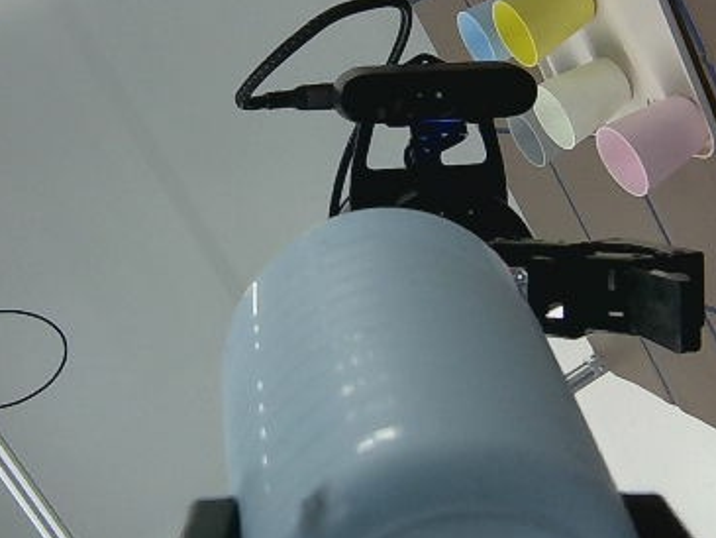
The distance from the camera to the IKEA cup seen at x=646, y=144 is 0.842 m.
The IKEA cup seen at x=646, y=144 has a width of 0.064 m.
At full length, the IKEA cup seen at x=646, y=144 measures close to 0.102 m.
